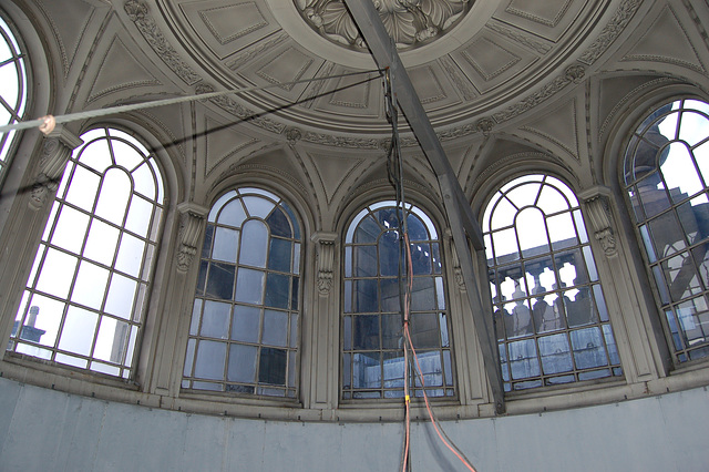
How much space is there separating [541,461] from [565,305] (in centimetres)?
203

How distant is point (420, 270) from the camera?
27.5ft

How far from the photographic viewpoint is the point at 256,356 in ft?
24.6

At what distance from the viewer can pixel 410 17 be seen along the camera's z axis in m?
7.18

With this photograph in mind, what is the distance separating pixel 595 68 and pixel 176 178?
18.8 ft

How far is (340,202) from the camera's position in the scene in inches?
343

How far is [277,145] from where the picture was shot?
8.52 meters

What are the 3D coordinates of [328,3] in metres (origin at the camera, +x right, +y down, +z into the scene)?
(-0.32, -2.87, 7.04)

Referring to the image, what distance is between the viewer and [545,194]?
26.8 feet

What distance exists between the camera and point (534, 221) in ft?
26.5

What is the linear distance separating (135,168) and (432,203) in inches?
169

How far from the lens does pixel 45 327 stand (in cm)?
604

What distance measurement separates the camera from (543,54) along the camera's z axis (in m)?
7.26

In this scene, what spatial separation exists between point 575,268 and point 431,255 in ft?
6.63

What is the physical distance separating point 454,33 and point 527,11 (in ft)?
2.99

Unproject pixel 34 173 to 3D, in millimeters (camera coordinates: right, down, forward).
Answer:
(-3410, -668, 6074)

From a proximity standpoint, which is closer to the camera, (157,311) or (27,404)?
(27,404)

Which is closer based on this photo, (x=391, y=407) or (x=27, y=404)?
(x=27, y=404)

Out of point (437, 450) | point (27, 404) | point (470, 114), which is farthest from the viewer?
point (470, 114)

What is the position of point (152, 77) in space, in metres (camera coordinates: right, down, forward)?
(-2.57, -2.02, 7.24)

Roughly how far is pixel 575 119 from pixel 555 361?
3.28 metres

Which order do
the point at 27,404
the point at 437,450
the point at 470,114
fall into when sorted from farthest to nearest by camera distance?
the point at 470,114
the point at 437,450
the point at 27,404

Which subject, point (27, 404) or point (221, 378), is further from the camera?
point (221, 378)
